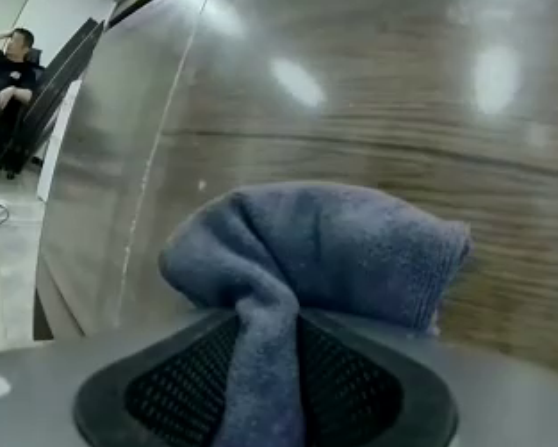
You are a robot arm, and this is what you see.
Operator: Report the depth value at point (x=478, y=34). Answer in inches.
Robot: 3.0 in
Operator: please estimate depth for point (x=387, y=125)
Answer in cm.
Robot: 9.9 cm
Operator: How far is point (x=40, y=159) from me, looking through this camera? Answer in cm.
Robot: 255.0 cm
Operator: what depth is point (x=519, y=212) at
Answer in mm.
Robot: 71 mm
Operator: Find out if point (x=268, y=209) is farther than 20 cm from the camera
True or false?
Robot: False
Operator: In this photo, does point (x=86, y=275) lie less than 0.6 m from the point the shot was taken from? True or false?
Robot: True
